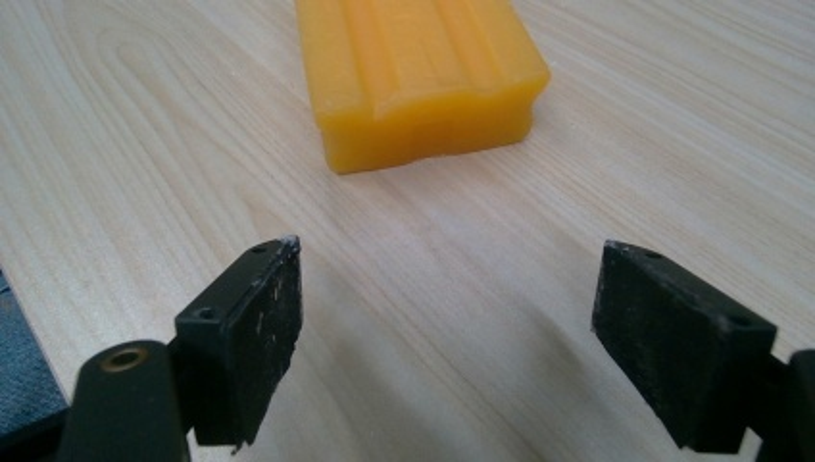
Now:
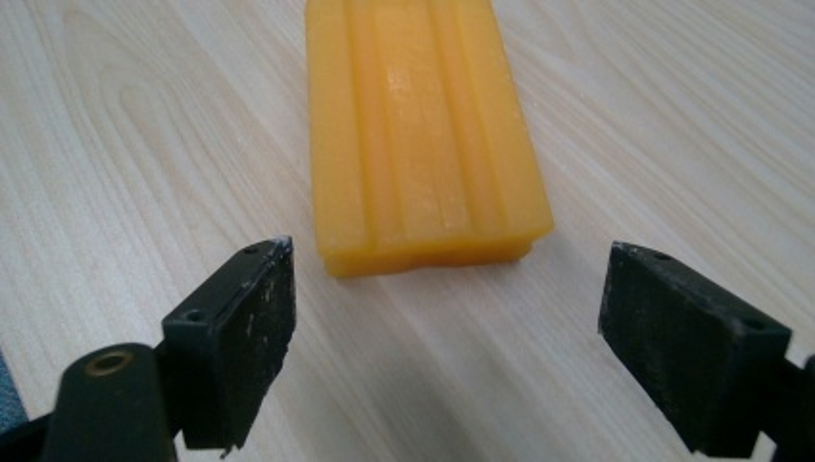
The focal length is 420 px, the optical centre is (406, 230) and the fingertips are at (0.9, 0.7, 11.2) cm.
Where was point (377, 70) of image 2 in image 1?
out of view
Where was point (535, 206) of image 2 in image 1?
[525, 54]
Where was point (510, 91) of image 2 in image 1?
out of view
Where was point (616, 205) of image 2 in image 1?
[612, 88]
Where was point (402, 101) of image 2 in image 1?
out of view
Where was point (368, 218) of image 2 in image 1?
[361, 79]
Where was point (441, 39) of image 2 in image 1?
out of view
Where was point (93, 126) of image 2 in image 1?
[92, 76]
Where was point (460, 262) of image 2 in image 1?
[462, 146]
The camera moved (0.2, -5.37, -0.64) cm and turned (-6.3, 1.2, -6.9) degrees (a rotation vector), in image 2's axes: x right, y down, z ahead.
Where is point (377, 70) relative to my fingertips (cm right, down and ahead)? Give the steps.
Match in image 1: out of view, so can't triangulate
Depth ≈ 14.4 cm
Right of the camera = (x − centre x) × depth ÷ focal length = (377 − 406) × 14.4 ÷ 420 = -1.0 cm
Down from the camera = (y − centre y) × depth ÷ focal length = (70 − 230) × 14.4 ÷ 420 = -5.5 cm
Offset = (right, down, depth) − fingertips = (-1.0, -5.5, 14.4) − (0.9, 0.7, 11.2) = (-1.9, -6.2, 3.2) cm
Would closing now pinch that exact spot? no
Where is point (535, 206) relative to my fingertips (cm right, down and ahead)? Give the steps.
Match in image 1: (525, 54)
Lens distortion: small
With the camera's turn undone = (525, 54) rotated by (6.3, -1.2, 6.9) degrees = (546, 15)
Parallax in y = 15 − 206 = -191 px
Pixels from centre = 15 − 230 = -215 px
Depth = (focal length × move down − pixels from centre × move ahead) ÷ parallax = (420 × (-5.37) − (-215) × (-0.64)) ÷ (-191) = (-2255.4 − 137.6) ÷ (-191) = -2393 ÷ (-191) = 12.5 cm
Right of the camera = (x − centre x) × depth ÷ focal length = (535 − 406) × 12.5 ÷ 420 = 3.8 cm
Down from the camera = (y − centre y) × depth ÷ focal length = (206 − 230) × 12.5 ÷ 420 = -0.7 cm
Offset = (right, down, depth) − fingertips = (3.8, -0.7, 12.5) − (0.9, 0.7, 11.2) = (2.9, -1.4, 1.3) cm
Would closing now pinch that exact spot? no
